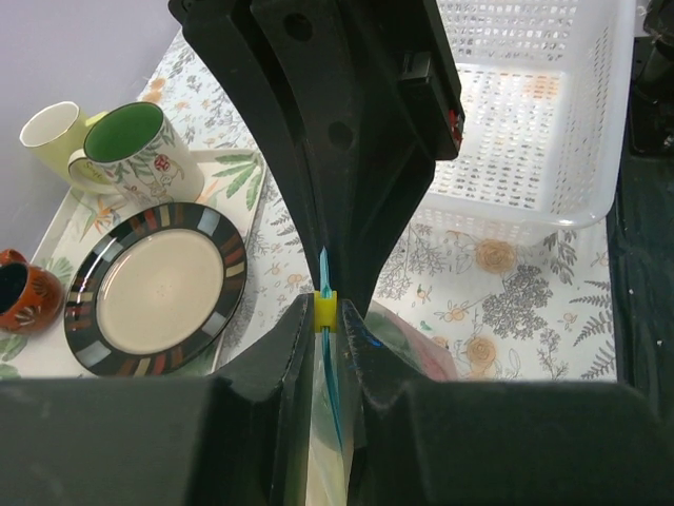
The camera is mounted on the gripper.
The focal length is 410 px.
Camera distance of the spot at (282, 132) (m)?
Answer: 0.136 m.
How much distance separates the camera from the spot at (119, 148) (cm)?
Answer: 48.9 cm.
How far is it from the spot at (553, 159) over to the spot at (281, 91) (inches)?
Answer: 17.8 in.
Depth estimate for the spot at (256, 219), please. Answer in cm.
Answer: 52.6 cm.
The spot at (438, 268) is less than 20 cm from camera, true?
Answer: No.
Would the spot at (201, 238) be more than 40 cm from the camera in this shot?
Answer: Yes.
